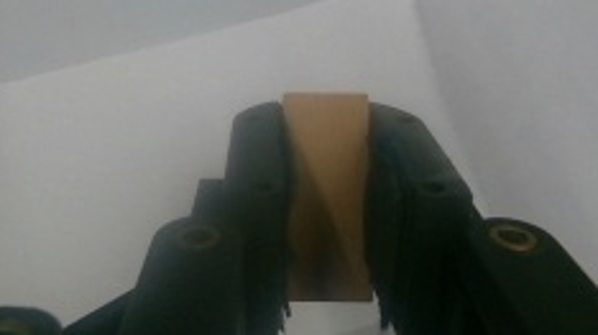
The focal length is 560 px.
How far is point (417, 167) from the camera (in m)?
0.08
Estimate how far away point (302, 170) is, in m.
0.10
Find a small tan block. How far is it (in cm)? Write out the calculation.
Pixel: (325, 200)
Edge pixels: (325, 92), (328, 299)
Size in the image = sqrt((328 - 325)**2 + (299 - 92)**2) = 207 px
Actual size ~ 3.6 cm
Depth = focal length * actual size / size in the image = 560 * 3.6 / 207 = 9.7 cm
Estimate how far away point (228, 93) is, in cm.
17.4
